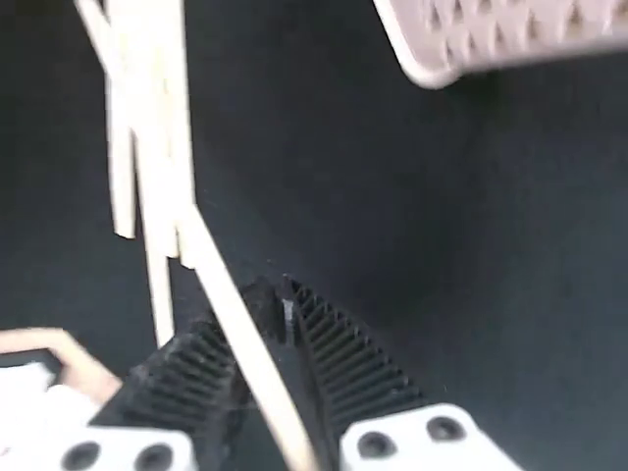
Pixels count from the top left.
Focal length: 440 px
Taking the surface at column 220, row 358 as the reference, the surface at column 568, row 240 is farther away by 6.3 in.
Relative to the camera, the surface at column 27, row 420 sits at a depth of 7.9 in.
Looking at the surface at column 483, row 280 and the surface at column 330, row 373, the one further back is the surface at column 483, row 280.
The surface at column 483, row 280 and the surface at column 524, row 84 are 4.1 in apart.
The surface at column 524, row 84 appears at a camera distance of 9.0 in.
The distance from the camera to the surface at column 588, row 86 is 9.4 in.
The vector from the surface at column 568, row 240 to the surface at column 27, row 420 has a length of 11.5 in.
